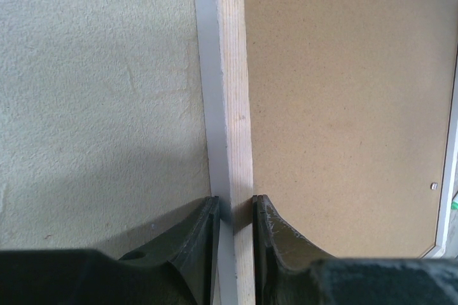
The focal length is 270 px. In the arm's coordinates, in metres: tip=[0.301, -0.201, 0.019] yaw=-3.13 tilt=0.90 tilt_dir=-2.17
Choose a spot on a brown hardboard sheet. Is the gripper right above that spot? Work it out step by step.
Brown hardboard sheet: at (351, 60)
Where the gripper would land: (237, 201)
Gap right in the picture: about 0.105 m
Gap up in the picture: about 0.089 m
Picture right, in the arm's axes = (cos(yaw), sin(yaw)) = (cos(-3.13), sin(-3.13)) = (-1.000, -0.012)
Picture up, in the arm's axes = (-sin(yaw), cos(yaw)) = (0.012, -1.000)
Move = gap right * picture right + gap up * picture up = 0.105 * (-1.000, -0.012) + 0.089 * (0.012, -1.000) = (-0.104, -0.090) m
Target = tip + move = (0.301, -0.201) + (-0.104, -0.090) = (0.197, -0.291) m
Distance to move = sqrt((-0.104)^2 + (-0.090)^2) = 0.138 m
Lined up (within 0.02 m)? 0.138 >= 0.02, so no
